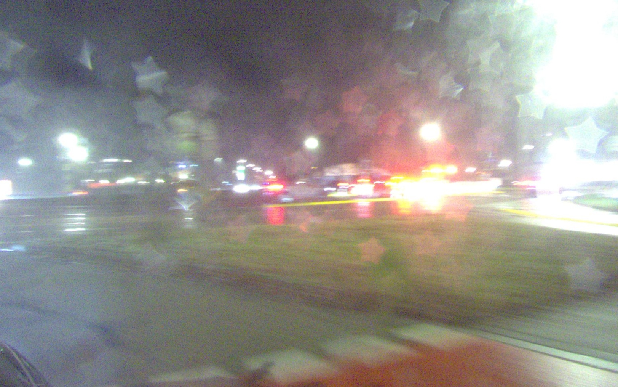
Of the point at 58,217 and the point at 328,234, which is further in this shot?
the point at 58,217

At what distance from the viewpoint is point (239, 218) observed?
50.2 feet

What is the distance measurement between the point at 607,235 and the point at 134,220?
1519 centimetres

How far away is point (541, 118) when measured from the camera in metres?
11.9

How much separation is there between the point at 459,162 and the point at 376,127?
35.4 metres

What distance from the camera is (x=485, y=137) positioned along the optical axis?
139ft

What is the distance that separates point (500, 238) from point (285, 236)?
463cm

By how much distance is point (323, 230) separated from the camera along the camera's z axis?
9865 mm

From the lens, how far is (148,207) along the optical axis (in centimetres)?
2271

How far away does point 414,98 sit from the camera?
1327 cm

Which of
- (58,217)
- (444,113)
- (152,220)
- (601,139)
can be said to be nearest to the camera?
(444,113)

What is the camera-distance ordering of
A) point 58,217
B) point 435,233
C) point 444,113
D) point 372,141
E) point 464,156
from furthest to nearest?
point 372,141, point 464,156, point 58,217, point 444,113, point 435,233

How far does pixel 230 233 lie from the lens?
31.3ft

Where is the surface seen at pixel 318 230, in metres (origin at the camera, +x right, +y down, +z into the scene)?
(0.24, 0.92, 9.72)

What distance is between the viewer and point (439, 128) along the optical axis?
13142mm

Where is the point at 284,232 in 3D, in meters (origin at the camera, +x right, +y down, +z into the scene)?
(-0.60, 0.93, 9.50)

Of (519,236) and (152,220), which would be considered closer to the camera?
(519,236)

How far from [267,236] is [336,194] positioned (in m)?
21.2

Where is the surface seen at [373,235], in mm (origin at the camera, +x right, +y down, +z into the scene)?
(1437, 911, 8434)

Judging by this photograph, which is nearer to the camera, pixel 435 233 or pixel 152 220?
pixel 435 233

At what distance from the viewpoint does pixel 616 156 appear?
30413mm

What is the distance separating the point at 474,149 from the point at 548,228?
3786cm

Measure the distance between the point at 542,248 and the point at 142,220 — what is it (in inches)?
536
